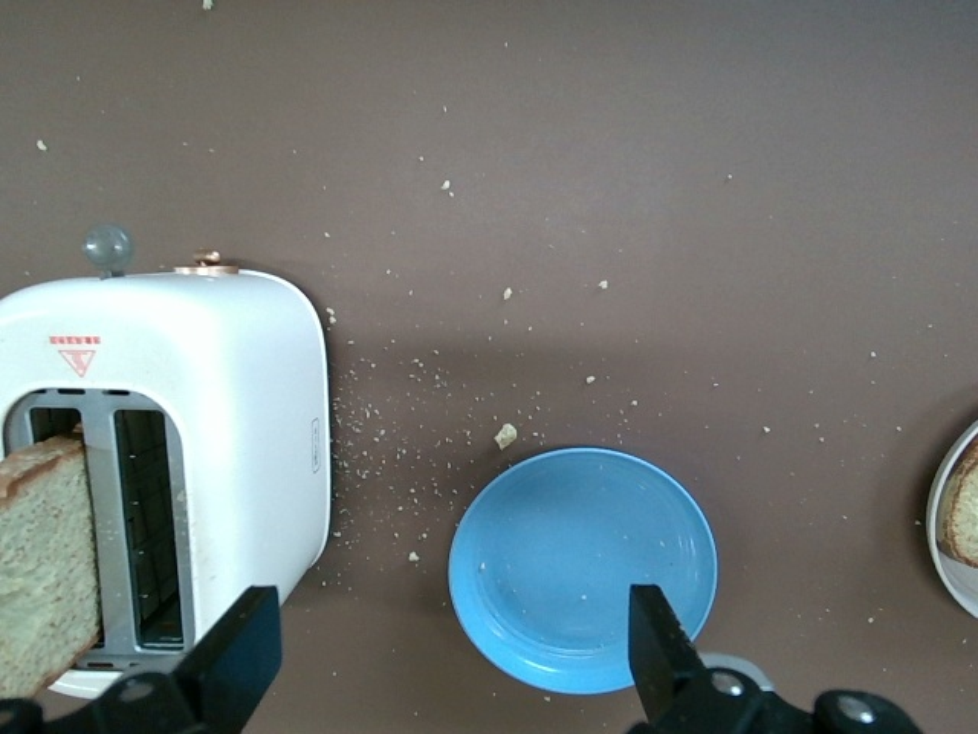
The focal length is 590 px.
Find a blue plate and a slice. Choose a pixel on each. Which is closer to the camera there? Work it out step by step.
Blue plate: pixel (575, 526), depth ~ 44.7 cm
Slice: pixel (49, 577), depth ~ 27.1 cm
Depths: 27.1 < 44.7
Answer: slice
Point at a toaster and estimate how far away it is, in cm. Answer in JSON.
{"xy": [188, 370], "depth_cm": 27.6}
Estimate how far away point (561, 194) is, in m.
0.410
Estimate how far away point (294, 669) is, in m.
0.483
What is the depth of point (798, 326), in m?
0.422
